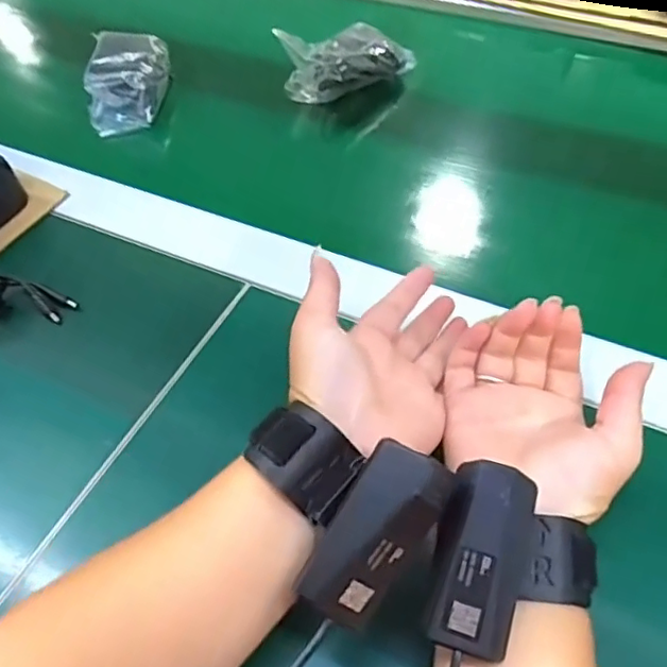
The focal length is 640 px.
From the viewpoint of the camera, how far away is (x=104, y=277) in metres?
0.457

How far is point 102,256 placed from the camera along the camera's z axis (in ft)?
1.522

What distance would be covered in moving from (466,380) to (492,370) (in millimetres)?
15

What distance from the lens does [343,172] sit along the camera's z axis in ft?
4.366

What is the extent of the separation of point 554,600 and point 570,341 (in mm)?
142

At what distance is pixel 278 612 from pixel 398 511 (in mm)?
76

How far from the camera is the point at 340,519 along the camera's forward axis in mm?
244

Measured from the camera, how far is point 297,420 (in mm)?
274

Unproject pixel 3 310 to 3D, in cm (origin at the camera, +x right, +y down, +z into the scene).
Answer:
(-22.7, -1.6, 43.8)

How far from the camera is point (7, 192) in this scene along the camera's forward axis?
0.490 m

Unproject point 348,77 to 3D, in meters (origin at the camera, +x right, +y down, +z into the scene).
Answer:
(0.014, -0.232, 0.576)

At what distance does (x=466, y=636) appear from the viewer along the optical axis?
23.5 centimetres

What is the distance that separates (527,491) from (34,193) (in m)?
0.442

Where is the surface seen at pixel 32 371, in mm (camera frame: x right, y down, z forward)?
(-200, 25, 424)

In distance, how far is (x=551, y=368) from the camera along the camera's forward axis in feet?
1.155

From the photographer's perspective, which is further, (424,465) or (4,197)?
(4,197)

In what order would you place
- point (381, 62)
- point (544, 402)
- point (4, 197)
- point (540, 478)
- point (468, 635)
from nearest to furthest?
point (468, 635) < point (540, 478) < point (544, 402) < point (4, 197) < point (381, 62)

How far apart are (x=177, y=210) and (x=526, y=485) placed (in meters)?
0.393

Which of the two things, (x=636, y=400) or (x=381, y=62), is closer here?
(x=636, y=400)

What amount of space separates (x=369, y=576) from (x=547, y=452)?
0.364 feet

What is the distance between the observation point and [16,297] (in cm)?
44.3

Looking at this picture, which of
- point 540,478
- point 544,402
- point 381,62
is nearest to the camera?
point 540,478
